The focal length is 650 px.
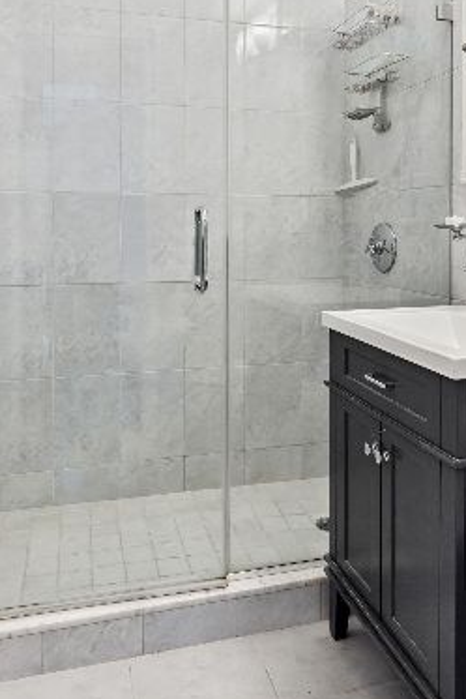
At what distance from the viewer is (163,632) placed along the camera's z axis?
1915mm

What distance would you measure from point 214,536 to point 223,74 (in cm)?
146

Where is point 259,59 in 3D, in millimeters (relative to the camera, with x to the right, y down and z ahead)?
(88, -978, 2068)

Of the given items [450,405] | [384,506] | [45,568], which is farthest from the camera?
[45,568]

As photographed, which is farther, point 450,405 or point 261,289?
point 261,289

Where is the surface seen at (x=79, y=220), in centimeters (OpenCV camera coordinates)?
(-49, -43, 208)

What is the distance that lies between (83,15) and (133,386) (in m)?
1.21

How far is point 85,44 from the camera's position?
1969 millimetres

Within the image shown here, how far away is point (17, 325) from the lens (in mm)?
2099

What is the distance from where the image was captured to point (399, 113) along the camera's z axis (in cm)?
208

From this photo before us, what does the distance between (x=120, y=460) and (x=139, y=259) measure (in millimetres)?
671

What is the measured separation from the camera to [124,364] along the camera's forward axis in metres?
2.22

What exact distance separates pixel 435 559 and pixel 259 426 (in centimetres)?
99

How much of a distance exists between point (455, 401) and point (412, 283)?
945mm

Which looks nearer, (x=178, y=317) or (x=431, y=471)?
(x=431, y=471)

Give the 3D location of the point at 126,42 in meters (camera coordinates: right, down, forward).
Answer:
(-0.35, -1.00, 1.99)

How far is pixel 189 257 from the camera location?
2112mm

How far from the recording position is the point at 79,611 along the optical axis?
1.89m

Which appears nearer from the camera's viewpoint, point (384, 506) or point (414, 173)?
point (384, 506)

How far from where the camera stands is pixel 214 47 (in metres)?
2.01

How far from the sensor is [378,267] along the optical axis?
7.10ft

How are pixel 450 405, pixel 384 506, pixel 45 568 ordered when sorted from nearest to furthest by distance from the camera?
pixel 450 405 → pixel 384 506 → pixel 45 568

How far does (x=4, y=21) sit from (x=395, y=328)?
1473mm
